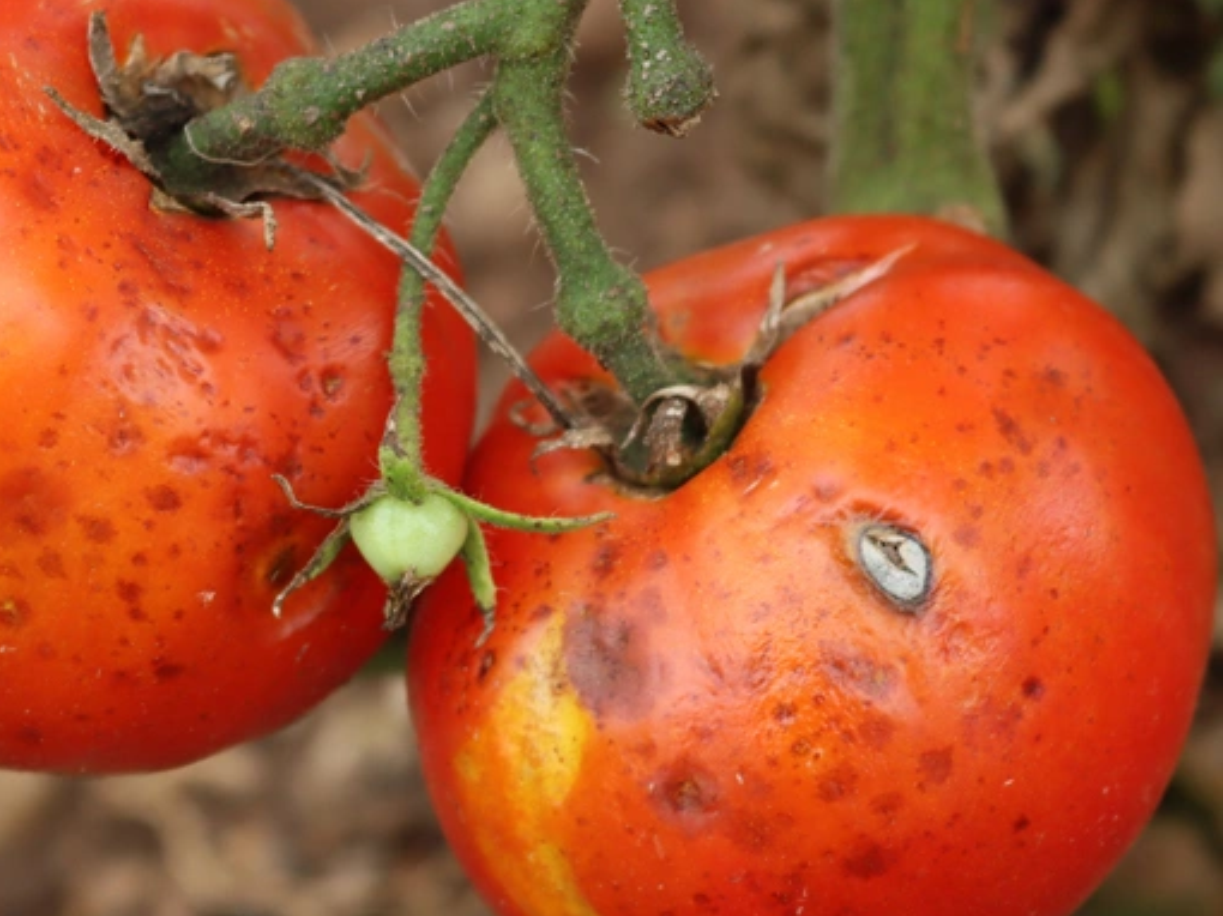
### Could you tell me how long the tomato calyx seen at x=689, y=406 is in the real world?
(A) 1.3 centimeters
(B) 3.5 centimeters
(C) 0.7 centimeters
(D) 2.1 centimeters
B

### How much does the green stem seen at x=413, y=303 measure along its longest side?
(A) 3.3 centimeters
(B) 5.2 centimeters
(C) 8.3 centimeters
A

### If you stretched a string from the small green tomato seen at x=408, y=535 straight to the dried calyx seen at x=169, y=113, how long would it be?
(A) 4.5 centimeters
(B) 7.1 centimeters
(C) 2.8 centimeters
A

